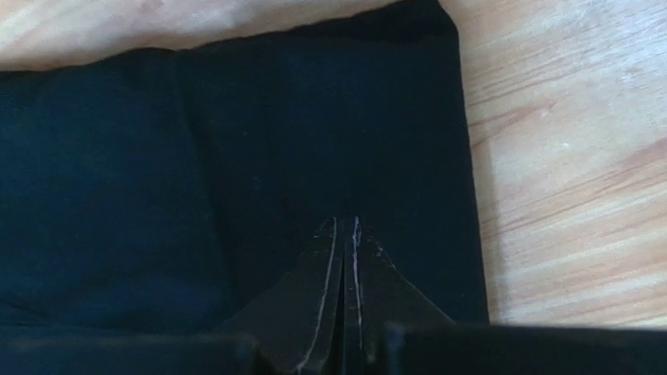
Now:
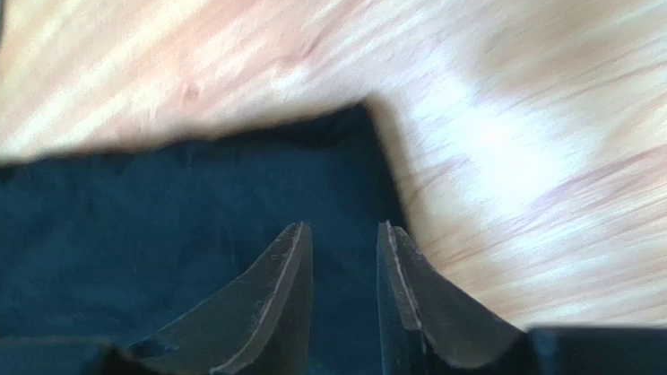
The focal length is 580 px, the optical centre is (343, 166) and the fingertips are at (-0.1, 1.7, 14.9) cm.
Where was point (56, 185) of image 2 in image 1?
out of view
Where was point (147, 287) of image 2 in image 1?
[67, 263]
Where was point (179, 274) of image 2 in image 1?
[120, 244]
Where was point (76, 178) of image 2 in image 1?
out of view
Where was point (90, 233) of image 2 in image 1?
out of view
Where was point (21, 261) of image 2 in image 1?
out of view
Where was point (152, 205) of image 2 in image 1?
[80, 150]
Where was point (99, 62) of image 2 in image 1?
out of view
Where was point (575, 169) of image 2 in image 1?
out of view
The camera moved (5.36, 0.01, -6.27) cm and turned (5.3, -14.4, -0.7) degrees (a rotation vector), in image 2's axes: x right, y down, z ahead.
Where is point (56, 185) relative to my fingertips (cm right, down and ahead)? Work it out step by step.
In image 1: out of view, so can't triangulate
Depth ≈ 30.9 cm
Right of the camera = (x − centre x) × depth ÷ focal length = (56 − 343) × 30.9 ÷ 580 = -15.3 cm
Down from the camera = (y − centre y) × depth ÷ focal length = (185 − 166) × 30.9 ÷ 580 = 1.0 cm
Offset = (right, down, depth) − fingertips = (-15.3, 1.0, 30.9) − (-0.1, 1.7, 14.9) = (-15.2, -0.7, 16.0) cm
Between the fingers? no
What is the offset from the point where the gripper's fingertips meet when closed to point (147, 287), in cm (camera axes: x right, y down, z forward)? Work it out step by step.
In image 1: (67, 263)
Lens distortion: small
With the camera's turn undone = (67, 263) rotated by (-5.3, 14.4, 0.7) degrees = (225, 307)
Shift in x = 225 − 147 = 78 px
Pixels from centre = 225 − 343 = -118 px
Depth = (focal length × move right − pixels from centre × move ahead) ÷ shift = (580 × 5.36 − (-118) × (-6.27)) ÷ 78 = (3108.8 − 739.86) ÷ 78 = 2368.94 ÷ 78 = 30.4 cm
Right of the camera = (x − centre x) × depth ÷ focal length = (147 − 343) × 30.4 ÷ 580 = -10.3 cm
Down from the camera = (y − centre y) × depth ÷ focal length = (287 − 166) × 30.4 ÷ 580 = 6.3 cm
Offset = (right, down, depth) − fingertips = (-10.3, 6.3, 30.4) − (-0.1, 1.7, 14.9) = (-10.2, 4.6, 15.5) cm
Between the fingers? no
